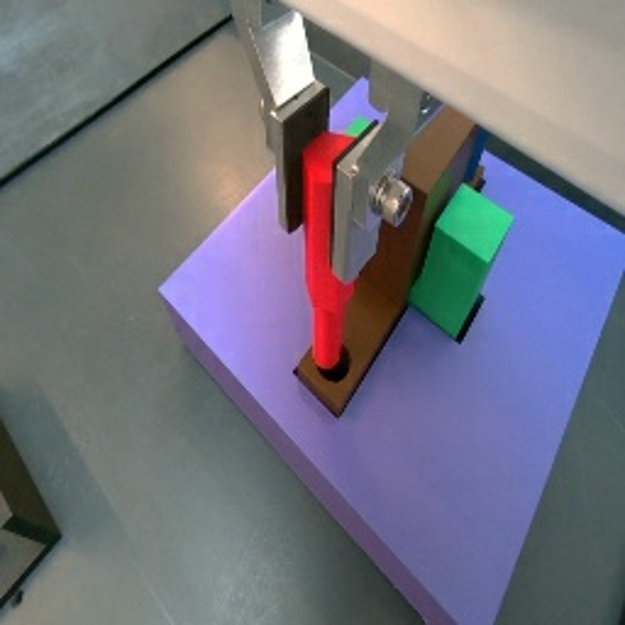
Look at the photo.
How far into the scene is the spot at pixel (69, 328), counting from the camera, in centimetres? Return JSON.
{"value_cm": 30.0}
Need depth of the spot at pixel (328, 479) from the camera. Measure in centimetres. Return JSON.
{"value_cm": 19.7}
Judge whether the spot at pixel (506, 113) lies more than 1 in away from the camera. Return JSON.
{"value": true}
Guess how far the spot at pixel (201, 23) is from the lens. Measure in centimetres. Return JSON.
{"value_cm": 46.2}
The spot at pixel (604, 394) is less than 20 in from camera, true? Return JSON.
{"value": true}
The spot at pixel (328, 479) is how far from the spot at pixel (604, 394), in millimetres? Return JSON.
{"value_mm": 216}
